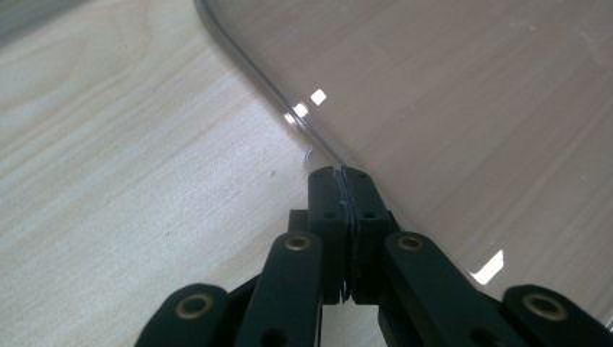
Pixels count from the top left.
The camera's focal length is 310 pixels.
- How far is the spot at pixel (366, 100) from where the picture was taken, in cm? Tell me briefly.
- The distance between the lens and the spot at pixel (366, 100) is 13.9 centimetres.
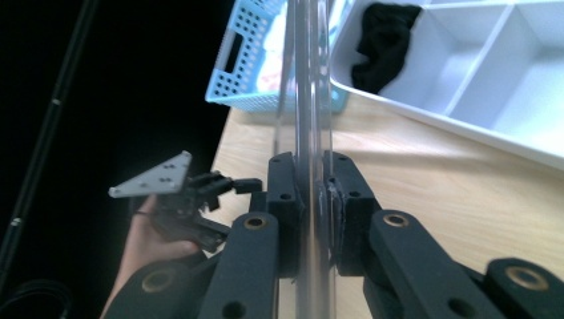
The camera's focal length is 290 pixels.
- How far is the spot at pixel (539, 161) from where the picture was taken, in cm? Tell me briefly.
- The distance between the lens and the spot at pixel (539, 161) is 18.3 centimetres.
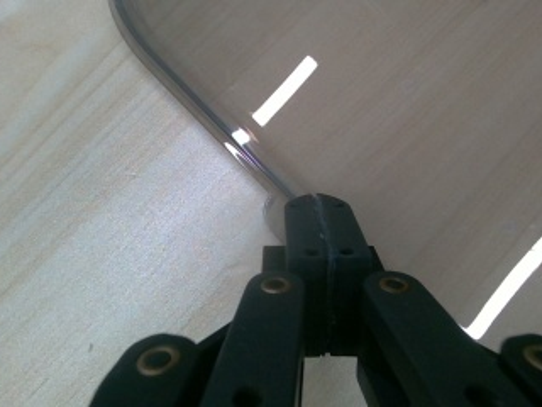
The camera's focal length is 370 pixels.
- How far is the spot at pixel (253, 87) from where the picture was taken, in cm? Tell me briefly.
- The distance between the lens and the spot at pixel (253, 87) is 12.4 centimetres.
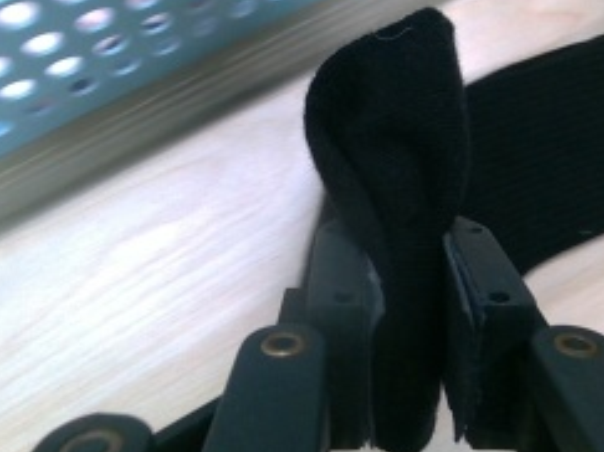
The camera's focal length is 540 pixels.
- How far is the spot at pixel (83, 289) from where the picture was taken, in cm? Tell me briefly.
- The distance between the lens and the spot at pixel (83, 289) is 19.5 centimetres.
